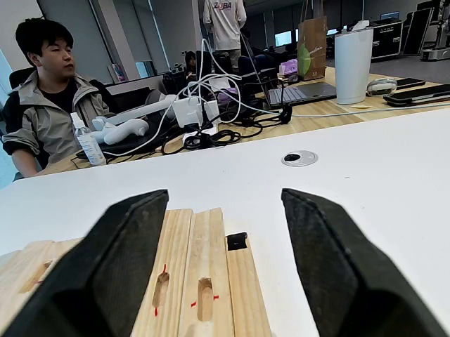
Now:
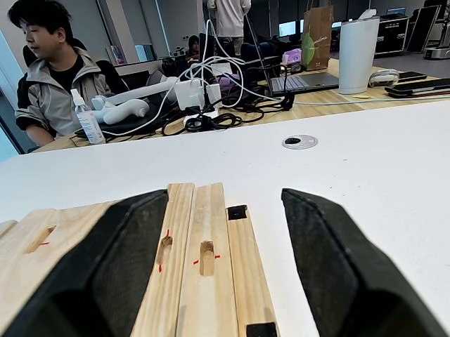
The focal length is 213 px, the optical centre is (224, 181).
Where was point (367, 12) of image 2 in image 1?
[360, 23]
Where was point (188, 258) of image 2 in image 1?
[185, 299]
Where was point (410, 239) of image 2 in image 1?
[419, 268]
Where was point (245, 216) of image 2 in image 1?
[245, 246]
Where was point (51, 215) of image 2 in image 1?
[48, 248]
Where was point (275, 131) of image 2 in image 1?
[274, 147]
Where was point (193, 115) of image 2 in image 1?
[191, 133]
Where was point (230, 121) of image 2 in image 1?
[228, 137]
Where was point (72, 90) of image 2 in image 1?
[72, 114]
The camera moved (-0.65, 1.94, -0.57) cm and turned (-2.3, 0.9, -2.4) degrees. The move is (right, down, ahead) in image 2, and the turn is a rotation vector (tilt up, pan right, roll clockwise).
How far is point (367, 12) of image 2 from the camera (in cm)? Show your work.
Same point in image 1: (360, 23)
Lens distortion: small
With the camera's turn undone = (360, 23) rotated by (2.3, -0.9, 2.4) degrees = (366, 17)
Disparity in y = 17 − 12 = 5 px, too small to triangulate
Depth by eye ≈ 49.8 cm
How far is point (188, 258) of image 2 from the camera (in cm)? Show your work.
Same point in image 1: (185, 299)
Lens distortion: small
With the camera's turn undone = (185, 299) rotated by (2.3, -0.9, 2.4) degrees = (178, 287)
Disparity in y = 287 − 258 = 29 px
Pixels from centre = 287 − 181 = 106 px
Depth = (focal length × move down − pixels from centre × move ahead) / disparity = (213 × 1.94 − 106 × (-0.57)) / 29 = (413.22 − (-60.42)) / 29 = 473.64 / 29 = 16.3 cm
